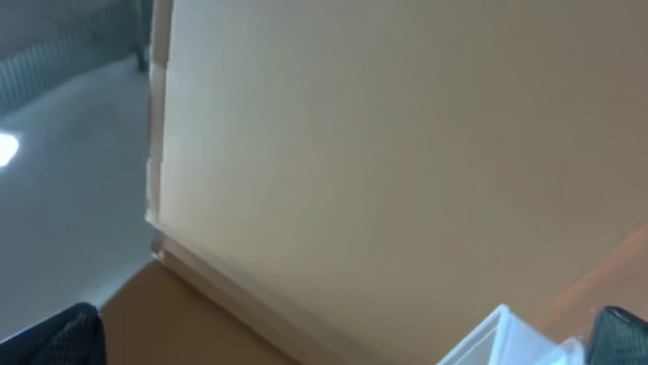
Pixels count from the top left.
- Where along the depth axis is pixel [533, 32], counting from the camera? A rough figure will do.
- That's 56 cm.
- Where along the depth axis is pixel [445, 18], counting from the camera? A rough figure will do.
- That's 60 cm.
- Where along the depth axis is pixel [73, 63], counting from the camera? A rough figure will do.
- That's 262 cm.
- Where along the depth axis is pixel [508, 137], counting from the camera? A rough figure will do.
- That's 66 cm.
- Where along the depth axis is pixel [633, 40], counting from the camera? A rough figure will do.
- That's 52 cm.
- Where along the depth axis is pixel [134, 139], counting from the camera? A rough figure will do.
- That's 306 cm.
